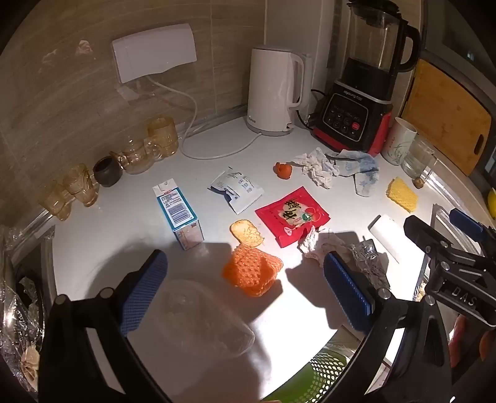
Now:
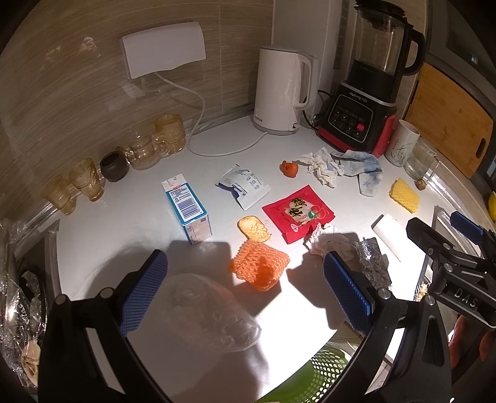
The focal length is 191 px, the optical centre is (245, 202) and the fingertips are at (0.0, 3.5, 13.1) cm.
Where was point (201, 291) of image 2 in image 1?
[193, 298]
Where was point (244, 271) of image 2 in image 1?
[236, 277]
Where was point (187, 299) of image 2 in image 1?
[180, 305]
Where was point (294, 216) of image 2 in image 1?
[287, 219]
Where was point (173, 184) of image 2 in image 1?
[164, 189]
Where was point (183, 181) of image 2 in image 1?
[173, 185]
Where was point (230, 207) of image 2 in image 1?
[223, 211]
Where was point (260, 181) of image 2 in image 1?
[253, 183]
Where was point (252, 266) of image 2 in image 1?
[244, 271]
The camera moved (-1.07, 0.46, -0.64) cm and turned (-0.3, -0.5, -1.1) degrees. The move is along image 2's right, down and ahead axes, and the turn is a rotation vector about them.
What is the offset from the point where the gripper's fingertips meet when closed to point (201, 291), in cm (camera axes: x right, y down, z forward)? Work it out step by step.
Same point in image 1: (193, 298)
Lens distortion: too large to triangulate
Estimated depth ≈ 25.4 cm
Right of the camera ≈ -6.5 cm
Down from the camera ≈ 13.2 cm
From the fingertips = (right, down, depth) - fingertips = (-6.5, 13.2, 25.4) - (0.0, 3.5, 13.1) = (-6.5, 9.7, 12.3) cm
Between the fingers? no
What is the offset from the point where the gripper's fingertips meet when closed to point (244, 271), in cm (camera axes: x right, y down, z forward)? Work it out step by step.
Same point in image 1: (236, 277)
Lens distortion: small
With the camera's turn undone = (236, 277) rotated by (0.3, 0.5, 1.1) degrees = (236, 276)
Disparity in x = 236 - 244 = -8 px, too small to triangulate
Estimated depth ≈ 26.1 cm
Right of the camera ≈ -0.1 cm
Down from the camera ≈ 9.9 cm
From the fingertips = (right, down, depth) - fingertips = (-0.1, 9.9, 26.1) - (0.0, 3.5, 13.1) = (-0.1, 6.4, 13.0) cm
Between the fingers? no
